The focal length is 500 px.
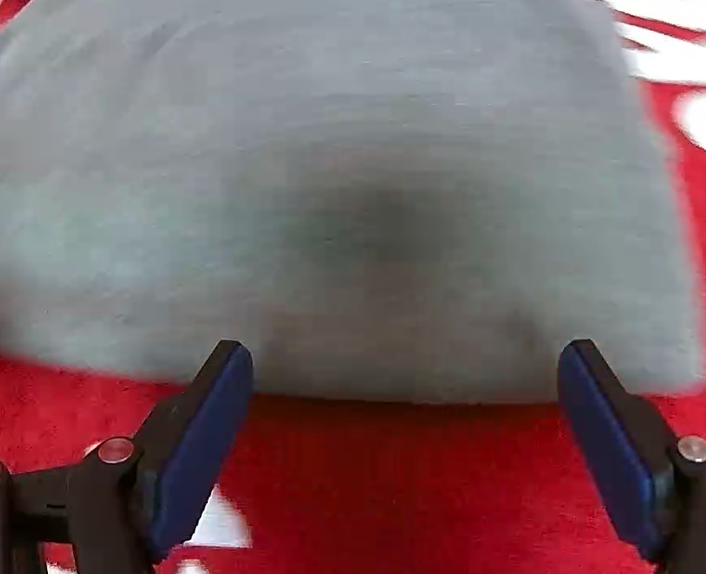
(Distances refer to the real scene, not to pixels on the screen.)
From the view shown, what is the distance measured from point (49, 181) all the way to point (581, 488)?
26.2cm

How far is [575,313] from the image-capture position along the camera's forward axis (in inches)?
6.35

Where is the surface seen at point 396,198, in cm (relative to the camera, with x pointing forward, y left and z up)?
(19.0, -1.6, 3.4)

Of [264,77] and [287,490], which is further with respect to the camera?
[264,77]

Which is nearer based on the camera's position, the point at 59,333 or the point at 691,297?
the point at 691,297

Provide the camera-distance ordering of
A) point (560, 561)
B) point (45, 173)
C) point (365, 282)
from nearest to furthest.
1. point (560, 561)
2. point (365, 282)
3. point (45, 173)

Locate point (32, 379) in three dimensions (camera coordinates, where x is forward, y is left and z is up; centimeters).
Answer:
(17.3, 13.1, -4.2)

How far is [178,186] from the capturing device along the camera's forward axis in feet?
0.67

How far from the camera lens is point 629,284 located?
0.525ft

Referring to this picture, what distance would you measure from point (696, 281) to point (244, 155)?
198mm

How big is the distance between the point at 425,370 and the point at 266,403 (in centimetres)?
5.3

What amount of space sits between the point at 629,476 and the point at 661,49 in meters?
0.28

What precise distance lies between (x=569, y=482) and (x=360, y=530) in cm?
6.8

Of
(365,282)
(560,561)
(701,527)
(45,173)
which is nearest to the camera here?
(701,527)

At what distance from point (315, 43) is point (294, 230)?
4.64 inches

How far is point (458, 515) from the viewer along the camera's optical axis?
144 mm

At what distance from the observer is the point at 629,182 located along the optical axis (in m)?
0.17

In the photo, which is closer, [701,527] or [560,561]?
[701,527]

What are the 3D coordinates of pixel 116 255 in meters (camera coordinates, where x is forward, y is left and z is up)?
(0.192, 0.099, 0.010)

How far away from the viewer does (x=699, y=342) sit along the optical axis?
14.7cm

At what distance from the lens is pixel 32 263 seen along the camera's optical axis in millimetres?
195

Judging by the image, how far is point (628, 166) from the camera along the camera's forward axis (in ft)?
0.59

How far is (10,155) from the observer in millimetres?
226
